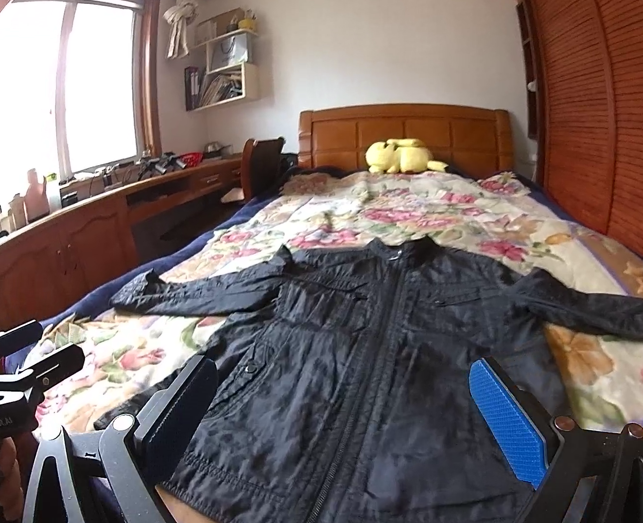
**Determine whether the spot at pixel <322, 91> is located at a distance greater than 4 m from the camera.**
no

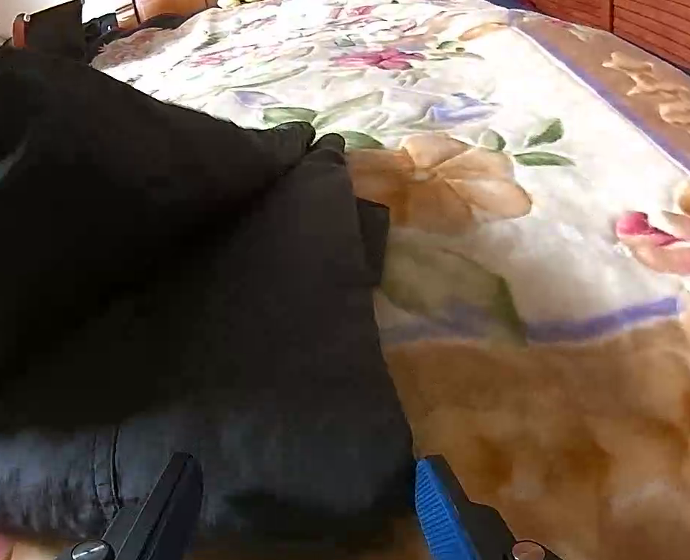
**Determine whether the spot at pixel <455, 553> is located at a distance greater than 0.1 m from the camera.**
no

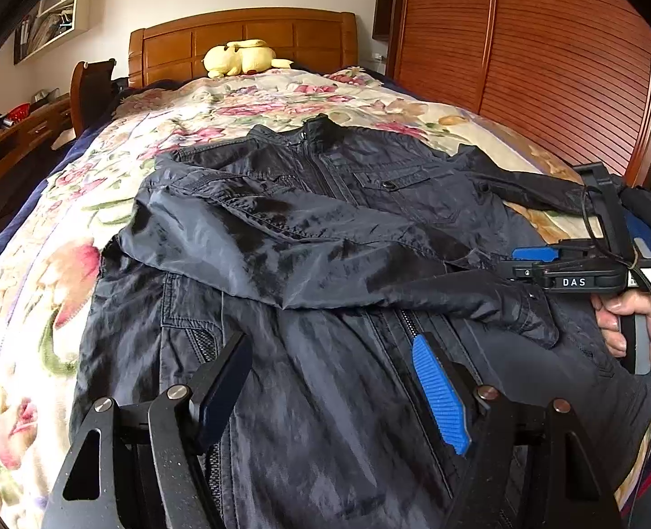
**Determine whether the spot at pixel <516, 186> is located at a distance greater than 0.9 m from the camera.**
no

